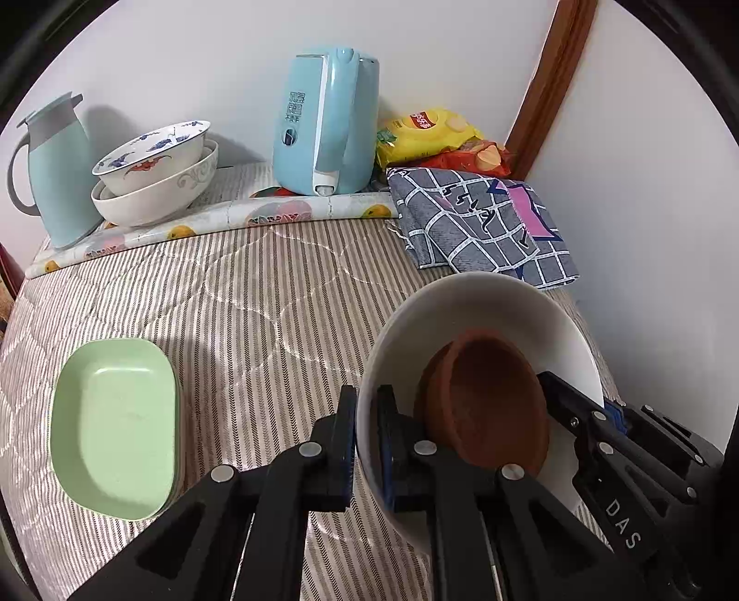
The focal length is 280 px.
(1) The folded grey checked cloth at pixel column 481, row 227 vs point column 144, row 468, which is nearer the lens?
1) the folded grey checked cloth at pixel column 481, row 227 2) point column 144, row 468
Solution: 2)
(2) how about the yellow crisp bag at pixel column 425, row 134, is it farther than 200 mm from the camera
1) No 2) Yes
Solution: 2)
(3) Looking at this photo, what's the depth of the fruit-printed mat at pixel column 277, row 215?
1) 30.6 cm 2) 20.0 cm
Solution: 1)
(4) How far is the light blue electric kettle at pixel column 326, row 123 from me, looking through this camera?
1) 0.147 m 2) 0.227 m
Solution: 2)
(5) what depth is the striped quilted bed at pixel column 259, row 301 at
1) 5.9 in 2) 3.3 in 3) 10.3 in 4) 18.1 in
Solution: 3)
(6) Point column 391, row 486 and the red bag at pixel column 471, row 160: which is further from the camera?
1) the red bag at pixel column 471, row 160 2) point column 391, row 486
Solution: 1)
